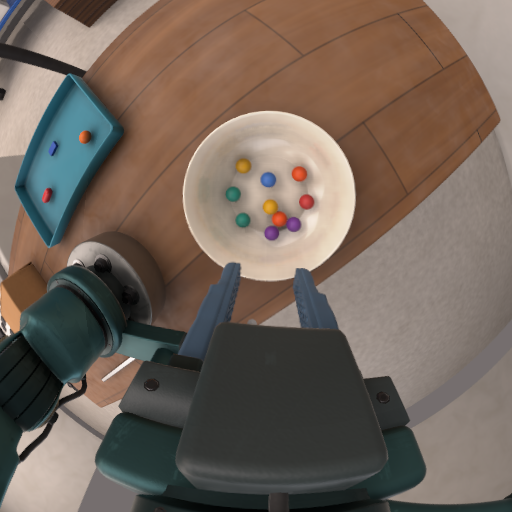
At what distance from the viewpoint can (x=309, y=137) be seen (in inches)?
6.81

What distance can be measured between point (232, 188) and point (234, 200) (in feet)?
0.040

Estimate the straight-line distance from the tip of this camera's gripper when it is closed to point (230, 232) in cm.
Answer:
8.0

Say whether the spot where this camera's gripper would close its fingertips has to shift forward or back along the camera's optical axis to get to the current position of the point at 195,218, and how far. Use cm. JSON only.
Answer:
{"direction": "forward", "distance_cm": 2.8}

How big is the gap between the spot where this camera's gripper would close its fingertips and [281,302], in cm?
11.6

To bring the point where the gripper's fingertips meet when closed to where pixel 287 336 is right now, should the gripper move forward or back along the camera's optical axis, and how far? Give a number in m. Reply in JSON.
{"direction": "back", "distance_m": 0.122}

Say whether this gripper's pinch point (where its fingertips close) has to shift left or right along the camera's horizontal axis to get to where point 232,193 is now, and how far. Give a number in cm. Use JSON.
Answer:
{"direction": "left", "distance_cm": 3.1}

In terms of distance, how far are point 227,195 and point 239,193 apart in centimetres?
1.2

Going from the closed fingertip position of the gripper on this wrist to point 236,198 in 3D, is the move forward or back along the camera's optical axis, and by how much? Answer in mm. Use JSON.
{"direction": "forward", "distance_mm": 43}

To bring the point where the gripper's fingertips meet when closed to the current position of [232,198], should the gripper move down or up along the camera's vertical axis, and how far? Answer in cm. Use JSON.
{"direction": "up", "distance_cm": 7.1}

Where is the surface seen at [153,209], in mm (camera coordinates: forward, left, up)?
(238, 121, 55)

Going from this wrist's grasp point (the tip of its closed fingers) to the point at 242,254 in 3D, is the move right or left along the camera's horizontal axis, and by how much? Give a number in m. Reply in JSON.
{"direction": "left", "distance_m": 0.022}

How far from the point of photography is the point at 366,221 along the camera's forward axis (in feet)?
0.757

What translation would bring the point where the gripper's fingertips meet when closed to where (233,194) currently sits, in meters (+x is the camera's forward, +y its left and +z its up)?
(0.039, 0.030, 0.074)

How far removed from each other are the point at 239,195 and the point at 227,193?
0.039 ft

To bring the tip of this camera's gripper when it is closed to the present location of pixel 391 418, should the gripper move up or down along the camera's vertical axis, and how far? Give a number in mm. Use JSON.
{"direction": "down", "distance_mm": 30}

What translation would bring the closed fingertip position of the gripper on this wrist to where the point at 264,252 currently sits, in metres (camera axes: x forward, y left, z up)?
(0.063, 0.000, 0.018)

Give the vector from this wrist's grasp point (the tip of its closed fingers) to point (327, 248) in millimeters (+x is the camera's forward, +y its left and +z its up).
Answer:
(30, -57, 22)

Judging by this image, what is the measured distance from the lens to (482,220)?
95.2cm

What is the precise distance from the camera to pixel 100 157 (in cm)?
20.2
